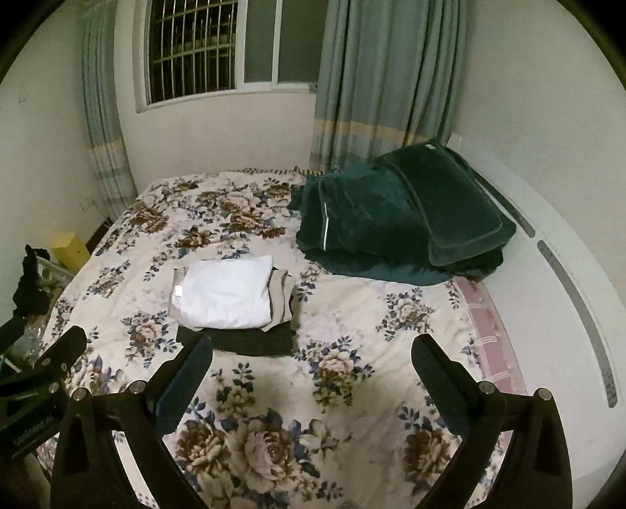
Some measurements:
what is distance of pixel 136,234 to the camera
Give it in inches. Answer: Around 42.3 inches.
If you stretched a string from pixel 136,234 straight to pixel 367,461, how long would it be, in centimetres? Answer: Around 145.0 centimetres.
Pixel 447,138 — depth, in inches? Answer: Around 55.3 inches.
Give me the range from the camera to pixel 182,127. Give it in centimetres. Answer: Around 149.0 centimetres.
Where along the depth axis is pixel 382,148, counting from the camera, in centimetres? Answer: Around 157.6 centimetres.
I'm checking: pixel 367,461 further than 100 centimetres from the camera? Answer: No.
